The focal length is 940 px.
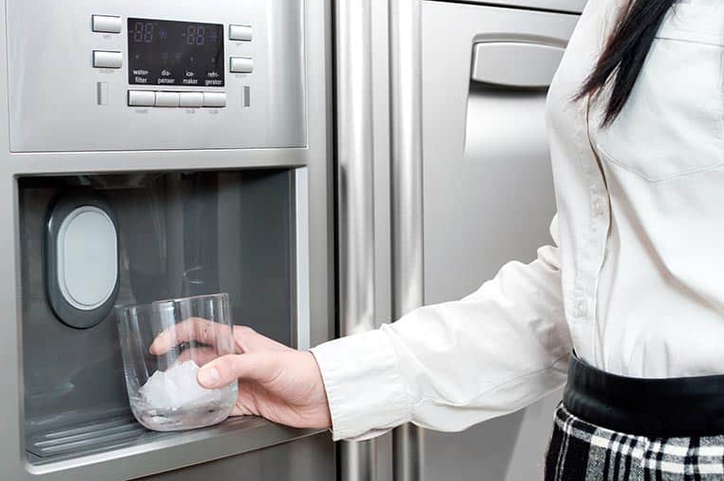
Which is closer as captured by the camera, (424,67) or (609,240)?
(609,240)

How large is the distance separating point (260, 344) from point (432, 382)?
19 centimetres

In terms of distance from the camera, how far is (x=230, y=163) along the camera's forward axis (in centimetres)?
89

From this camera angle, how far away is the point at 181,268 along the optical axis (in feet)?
3.11

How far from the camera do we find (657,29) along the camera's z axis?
766 mm

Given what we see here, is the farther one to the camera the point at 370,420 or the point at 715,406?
the point at 370,420

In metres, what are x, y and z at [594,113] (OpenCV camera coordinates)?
(0.20, -0.11, 0.80)

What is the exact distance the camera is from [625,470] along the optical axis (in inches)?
30.3

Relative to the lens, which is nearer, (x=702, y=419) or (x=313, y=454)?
(x=702, y=419)

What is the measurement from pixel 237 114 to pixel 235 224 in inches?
5.3

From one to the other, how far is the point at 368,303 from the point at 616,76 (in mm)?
361

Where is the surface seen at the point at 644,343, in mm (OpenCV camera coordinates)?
(232, 85, 771)

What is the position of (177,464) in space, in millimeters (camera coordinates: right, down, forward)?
(-171, 208, 867)

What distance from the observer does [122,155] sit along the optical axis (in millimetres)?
814

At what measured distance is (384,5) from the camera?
0.99 metres

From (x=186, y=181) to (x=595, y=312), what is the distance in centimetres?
42

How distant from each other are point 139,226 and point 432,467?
45cm

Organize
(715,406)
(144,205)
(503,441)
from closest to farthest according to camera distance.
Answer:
(715,406) < (144,205) < (503,441)

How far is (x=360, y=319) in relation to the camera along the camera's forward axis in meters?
0.99

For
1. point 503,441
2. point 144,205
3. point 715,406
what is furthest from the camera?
point 503,441

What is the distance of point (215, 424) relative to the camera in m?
0.92

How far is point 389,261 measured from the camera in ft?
3.34

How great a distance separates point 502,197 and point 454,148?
0.11 m
